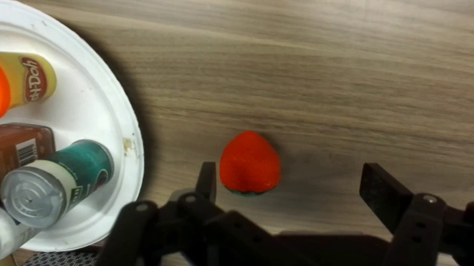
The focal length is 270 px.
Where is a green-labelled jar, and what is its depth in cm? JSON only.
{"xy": [85, 165], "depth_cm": 21.2}
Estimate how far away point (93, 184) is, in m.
0.219
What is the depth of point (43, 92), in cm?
21.6
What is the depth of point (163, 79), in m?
0.217
